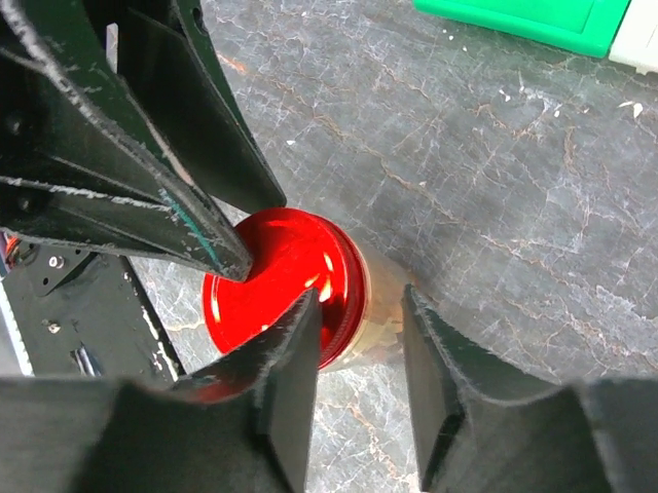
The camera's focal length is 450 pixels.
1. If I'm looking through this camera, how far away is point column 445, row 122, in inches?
about 11.1 in
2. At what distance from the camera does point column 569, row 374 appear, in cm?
about 22.5 cm
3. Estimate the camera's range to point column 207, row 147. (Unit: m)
about 0.182 m
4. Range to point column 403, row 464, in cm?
about 25.1 cm
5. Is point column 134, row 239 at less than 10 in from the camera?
yes
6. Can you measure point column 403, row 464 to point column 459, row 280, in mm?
about 111 mm
